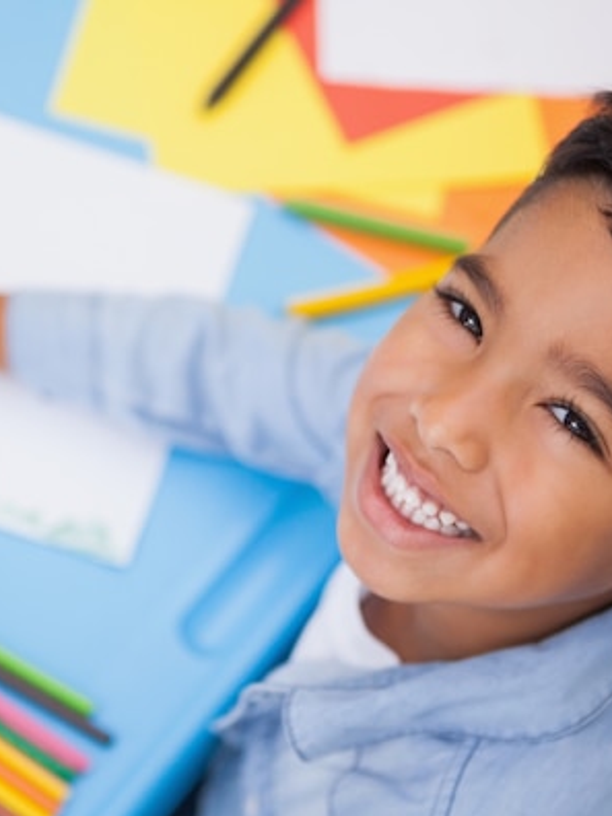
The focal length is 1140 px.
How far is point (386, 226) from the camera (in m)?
0.651
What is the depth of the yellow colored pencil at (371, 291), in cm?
63.8
